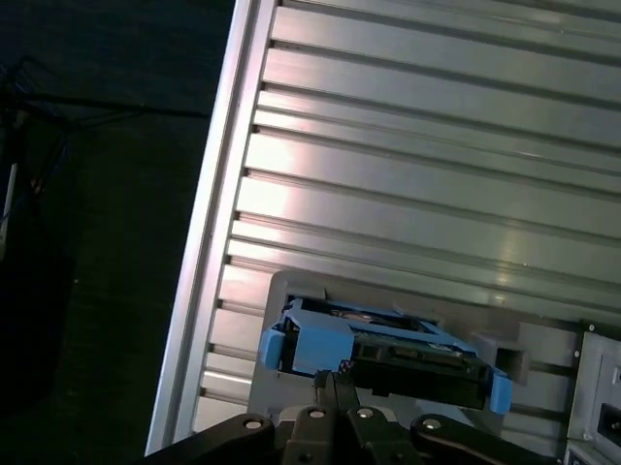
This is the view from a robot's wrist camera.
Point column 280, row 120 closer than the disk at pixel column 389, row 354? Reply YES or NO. NO
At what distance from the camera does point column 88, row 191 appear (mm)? Close to 1152 mm.
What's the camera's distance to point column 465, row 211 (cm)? Around 33.6 cm.
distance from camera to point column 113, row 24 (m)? I'd say 1.188 m.
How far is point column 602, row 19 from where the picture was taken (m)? 0.334 m or so.
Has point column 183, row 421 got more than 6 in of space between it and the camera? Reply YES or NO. YES
